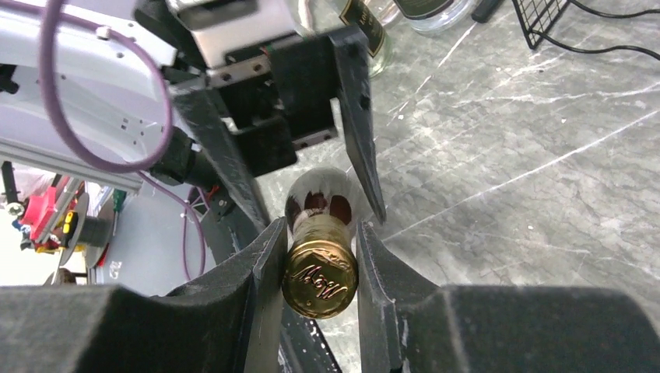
Report the depth value at the point at (321, 47). No need to be exact.
about 21 cm
For this image, is the point at (75, 206) less than 170 cm away from the camera? (Y/N)
Y
Report the depth value at the point at (145, 206). No need to be exact.
about 83 cm
Give the depth of the point at (271, 135) relative to the camera. No need to be exact.
about 25 cm
Give the 3D distance separating the point at (271, 135) and the point at (549, 204). No need to be exact.
about 25 cm
